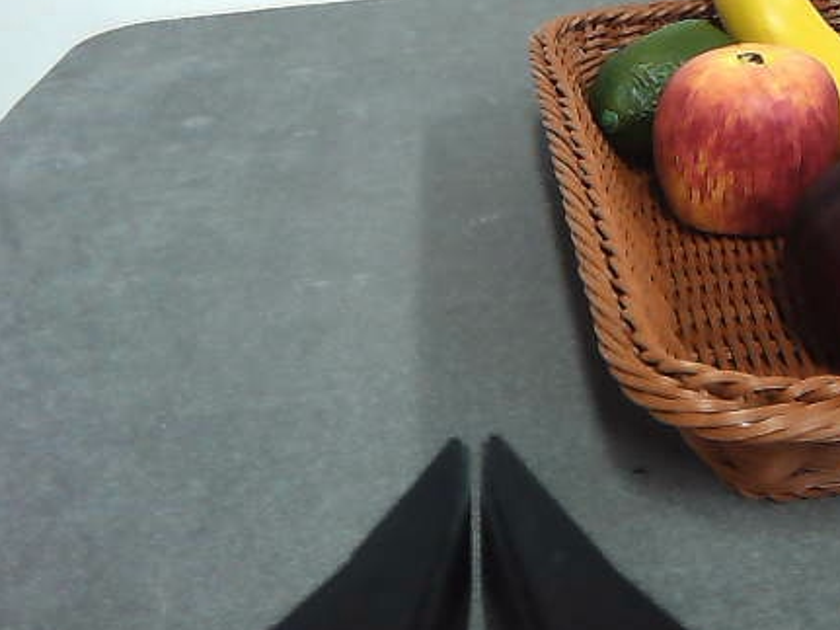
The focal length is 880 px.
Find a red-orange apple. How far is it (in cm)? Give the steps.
Location: (749, 114)
Opposite edges: (739, 232), (753, 44)
Apparent span = √((753 - 739)² + (232 - 44)²) = 189 px
Actual span ≈ 7.1 cm
Depth = focal length · actual span / apparent span = 880 · 7.1 / 189 = 33.1 cm
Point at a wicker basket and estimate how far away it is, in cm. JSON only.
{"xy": [698, 346], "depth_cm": 30.1}
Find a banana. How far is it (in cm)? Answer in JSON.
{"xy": [763, 4], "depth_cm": 39.2}
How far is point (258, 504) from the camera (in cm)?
27.5
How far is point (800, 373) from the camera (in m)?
0.286
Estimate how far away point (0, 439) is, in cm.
31.0
